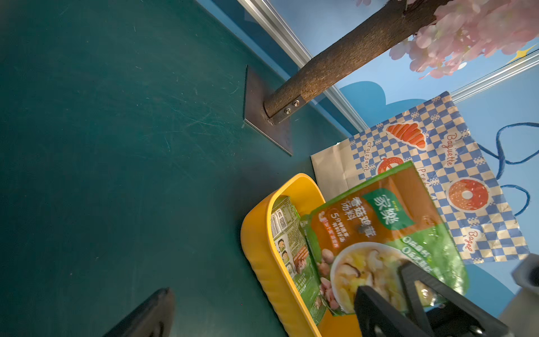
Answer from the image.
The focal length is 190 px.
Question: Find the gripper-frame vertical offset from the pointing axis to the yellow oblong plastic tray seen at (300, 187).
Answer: 5.8 cm down.

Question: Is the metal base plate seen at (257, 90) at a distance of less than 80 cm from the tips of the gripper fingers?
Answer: Yes.

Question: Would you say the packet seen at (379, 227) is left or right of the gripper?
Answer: Right.

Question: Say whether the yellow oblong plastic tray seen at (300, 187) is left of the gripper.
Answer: No.

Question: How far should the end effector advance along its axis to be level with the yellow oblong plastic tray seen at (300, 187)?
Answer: Approximately 20.1 cm.

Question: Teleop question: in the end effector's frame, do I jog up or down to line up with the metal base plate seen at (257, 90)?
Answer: Up.

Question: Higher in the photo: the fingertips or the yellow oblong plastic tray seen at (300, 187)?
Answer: The yellow oblong plastic tray seen at (300, 187).

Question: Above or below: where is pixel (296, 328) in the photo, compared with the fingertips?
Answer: Below.

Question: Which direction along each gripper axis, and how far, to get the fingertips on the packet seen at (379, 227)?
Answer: 14.3 cm right; 6.9 cm down; 12.5 cm forward.

